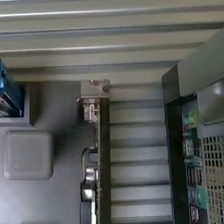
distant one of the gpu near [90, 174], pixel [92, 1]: Pixel [92, 1].
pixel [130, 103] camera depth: 341 mm.
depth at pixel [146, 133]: 339 mm.
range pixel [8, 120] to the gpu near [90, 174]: 92 mm.
